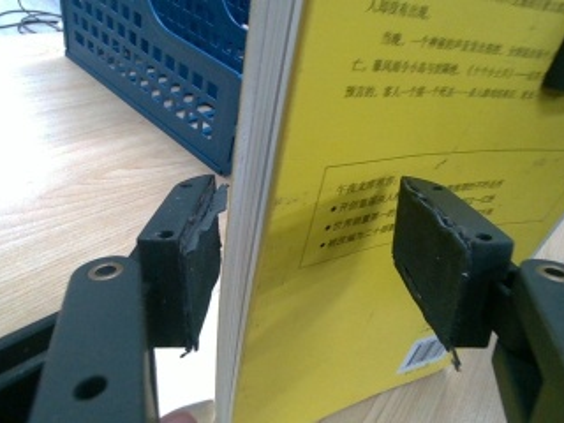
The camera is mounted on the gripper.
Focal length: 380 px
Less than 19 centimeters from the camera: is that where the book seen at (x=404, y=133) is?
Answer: Yes
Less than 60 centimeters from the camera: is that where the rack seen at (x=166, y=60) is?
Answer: Yes
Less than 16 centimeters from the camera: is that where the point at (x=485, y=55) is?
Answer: Yes
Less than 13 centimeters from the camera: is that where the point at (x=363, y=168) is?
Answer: Yes
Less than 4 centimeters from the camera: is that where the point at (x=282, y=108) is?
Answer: No
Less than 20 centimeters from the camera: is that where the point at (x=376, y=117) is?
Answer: Yes
